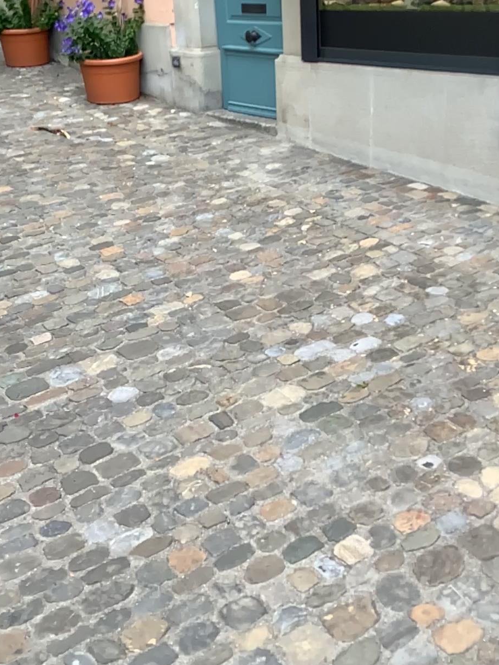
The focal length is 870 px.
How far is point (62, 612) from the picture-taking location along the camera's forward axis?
2.12 meters

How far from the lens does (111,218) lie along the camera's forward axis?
453cm

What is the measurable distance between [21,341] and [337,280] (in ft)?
4.37

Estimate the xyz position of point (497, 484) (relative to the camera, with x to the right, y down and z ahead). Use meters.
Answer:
(0.69, 0.42, 2.46)

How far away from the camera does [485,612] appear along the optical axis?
2.06 m

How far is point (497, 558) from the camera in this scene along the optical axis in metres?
2.21

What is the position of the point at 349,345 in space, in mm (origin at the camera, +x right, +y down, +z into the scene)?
(368, 47, 3213)

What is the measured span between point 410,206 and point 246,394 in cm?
201

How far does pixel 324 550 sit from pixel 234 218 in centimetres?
250

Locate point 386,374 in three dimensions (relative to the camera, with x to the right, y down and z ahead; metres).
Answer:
(0.47, 0.14, 3.02)

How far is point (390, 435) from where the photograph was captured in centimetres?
271

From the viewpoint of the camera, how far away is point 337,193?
15.7 feet

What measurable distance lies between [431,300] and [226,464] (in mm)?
1301

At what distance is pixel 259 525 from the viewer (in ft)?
7.77

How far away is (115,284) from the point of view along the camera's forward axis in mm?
3802

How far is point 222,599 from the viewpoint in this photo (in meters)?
2.13

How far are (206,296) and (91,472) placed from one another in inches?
47.6
